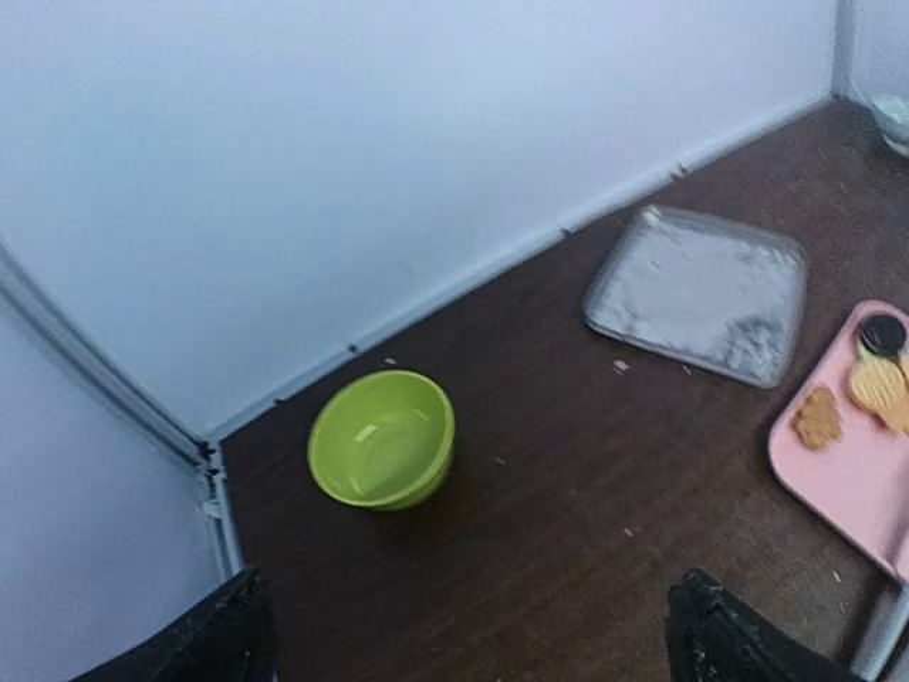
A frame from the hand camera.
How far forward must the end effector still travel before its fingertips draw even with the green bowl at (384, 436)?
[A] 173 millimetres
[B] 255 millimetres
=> B
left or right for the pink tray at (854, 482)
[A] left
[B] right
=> B
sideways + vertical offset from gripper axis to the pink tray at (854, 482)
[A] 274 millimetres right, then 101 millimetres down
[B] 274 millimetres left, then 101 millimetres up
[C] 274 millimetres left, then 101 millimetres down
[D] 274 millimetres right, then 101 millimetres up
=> A
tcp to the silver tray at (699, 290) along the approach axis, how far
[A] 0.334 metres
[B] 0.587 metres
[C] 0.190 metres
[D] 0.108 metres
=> A
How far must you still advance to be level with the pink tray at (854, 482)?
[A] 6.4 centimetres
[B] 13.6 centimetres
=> B
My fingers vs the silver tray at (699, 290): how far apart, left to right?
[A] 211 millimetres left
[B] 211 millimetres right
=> B
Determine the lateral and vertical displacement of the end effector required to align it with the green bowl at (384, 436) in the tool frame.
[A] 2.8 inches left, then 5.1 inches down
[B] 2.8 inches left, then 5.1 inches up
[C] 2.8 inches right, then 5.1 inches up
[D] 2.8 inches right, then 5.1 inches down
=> A
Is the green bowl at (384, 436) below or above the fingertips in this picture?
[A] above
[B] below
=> A
